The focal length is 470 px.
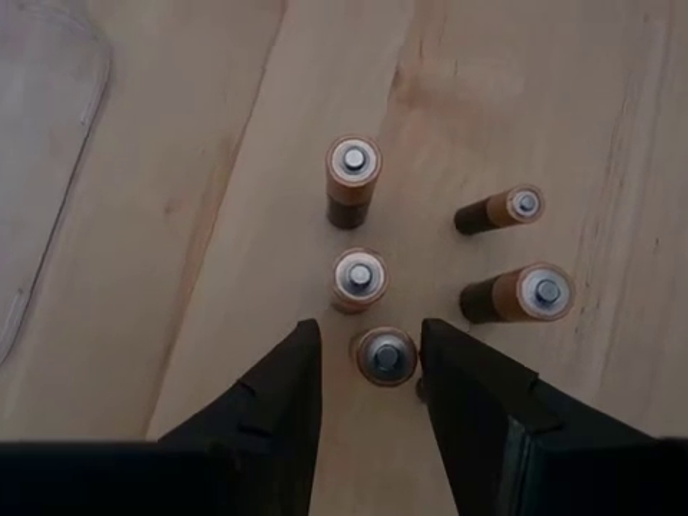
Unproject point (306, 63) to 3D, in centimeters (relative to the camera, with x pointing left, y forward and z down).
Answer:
(1.4, 17.1, -7.2)

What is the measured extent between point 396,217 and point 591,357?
0.080 meters

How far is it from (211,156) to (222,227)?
1.04 inches

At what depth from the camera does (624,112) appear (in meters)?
0.171

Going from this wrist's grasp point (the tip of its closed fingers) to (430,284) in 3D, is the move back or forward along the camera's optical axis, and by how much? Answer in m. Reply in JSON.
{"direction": "forward", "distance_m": 0.049}

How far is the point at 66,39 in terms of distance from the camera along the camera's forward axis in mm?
170

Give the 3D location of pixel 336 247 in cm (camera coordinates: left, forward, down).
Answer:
(0.3, 16.0, -0.4)

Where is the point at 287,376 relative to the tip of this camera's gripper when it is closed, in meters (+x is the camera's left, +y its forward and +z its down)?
(0.014, -0.034, -0.001)

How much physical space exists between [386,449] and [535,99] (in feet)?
0.437

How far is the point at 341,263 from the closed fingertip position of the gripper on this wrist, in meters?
0.020

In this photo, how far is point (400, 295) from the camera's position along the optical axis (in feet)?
0.519

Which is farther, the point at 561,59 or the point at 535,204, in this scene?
the point at 561,59

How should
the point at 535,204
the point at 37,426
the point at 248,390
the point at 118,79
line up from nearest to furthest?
the point at 248,390 → the point at 535,204 → the point at 37,426 → the point at 118,79

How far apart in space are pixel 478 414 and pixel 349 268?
0.047 meters

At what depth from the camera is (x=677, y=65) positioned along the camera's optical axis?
0.175 m

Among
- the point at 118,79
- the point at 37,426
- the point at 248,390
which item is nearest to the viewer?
the point at 248,390

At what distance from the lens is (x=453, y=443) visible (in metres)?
0.085

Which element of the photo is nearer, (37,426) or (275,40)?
(37,426)

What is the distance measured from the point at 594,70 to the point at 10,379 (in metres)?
0.233

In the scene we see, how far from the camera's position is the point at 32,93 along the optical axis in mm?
166

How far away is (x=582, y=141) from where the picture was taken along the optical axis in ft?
0.554

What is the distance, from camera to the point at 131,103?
167mm

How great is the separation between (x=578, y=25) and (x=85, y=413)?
22.3 centimetres

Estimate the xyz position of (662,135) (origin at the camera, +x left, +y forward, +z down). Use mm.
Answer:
(-113, 170, -44)

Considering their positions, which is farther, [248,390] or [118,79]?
[118,79]

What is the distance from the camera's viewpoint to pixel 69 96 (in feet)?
0.547

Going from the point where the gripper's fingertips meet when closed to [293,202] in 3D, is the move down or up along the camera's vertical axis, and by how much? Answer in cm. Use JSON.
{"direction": "up", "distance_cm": 3.9}
